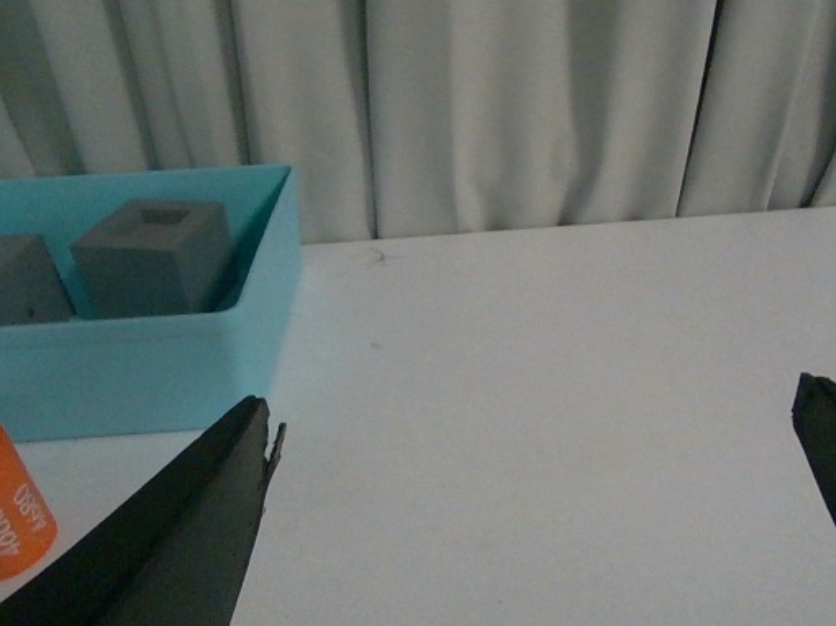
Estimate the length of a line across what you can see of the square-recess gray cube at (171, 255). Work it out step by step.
Real size ≈ 12.5 cm
Endpoints: (78, 262), (232, 252)
Size in pixels = √((232 - 78)² + (262 - 252)²) = 154 px
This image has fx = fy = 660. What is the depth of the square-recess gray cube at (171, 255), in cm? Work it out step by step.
Depth = focal length · real size / size in pixels = 660 · 12.5 / 154 = 53.6 cm
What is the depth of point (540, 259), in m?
0.657
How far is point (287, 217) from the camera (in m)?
0.565
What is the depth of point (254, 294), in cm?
44.2
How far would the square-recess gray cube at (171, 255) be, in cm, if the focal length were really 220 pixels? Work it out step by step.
Depth = focal length · real size / size in pixels = 220 · 12.5 / 154 = 17.9 cm
